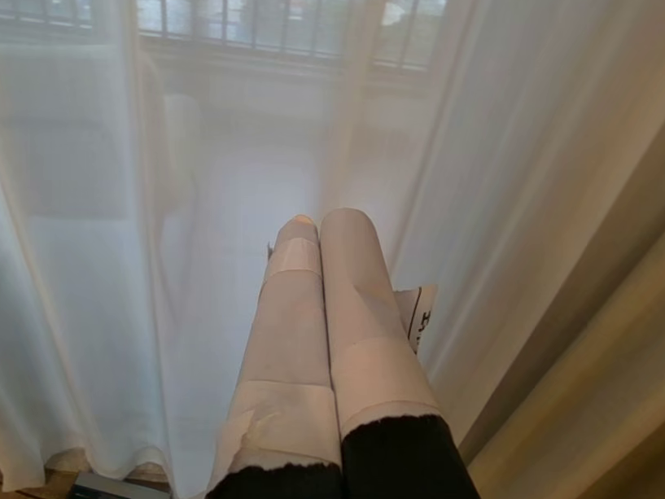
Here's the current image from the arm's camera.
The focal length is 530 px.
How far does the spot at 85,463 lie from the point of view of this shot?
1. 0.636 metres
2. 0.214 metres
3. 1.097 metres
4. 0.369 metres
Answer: 3. 1.097 metres
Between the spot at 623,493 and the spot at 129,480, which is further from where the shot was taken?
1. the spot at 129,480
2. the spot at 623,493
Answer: 1. the spot at 129,480
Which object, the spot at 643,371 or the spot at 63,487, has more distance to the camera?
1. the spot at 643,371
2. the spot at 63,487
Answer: 2. the spot at 63,487
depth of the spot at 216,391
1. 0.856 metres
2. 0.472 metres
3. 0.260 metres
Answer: 1. 0.856 metres
